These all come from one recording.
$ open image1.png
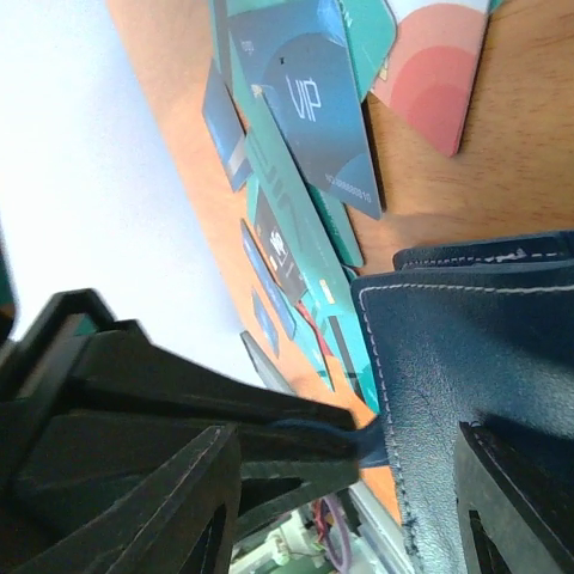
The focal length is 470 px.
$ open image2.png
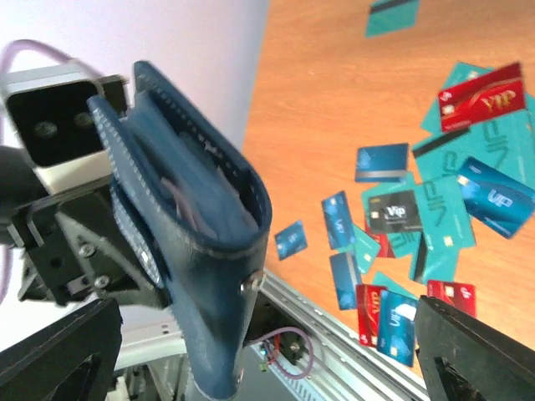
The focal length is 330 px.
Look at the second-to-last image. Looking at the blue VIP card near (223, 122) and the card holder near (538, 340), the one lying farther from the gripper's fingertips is the blue VIP card.
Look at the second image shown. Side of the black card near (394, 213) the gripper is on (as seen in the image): left
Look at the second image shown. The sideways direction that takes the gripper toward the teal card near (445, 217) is right.
